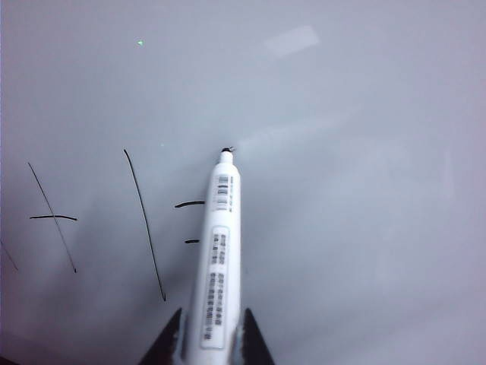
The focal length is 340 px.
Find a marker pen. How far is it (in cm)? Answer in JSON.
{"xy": [216, 259], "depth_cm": 11.0}
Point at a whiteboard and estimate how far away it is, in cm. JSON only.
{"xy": [357, 152], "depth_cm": 15.2}
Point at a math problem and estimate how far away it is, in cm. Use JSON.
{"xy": [146, 221], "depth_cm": 23.6}
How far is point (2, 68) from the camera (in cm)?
22.7
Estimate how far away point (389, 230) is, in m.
0.16
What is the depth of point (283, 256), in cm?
19.7
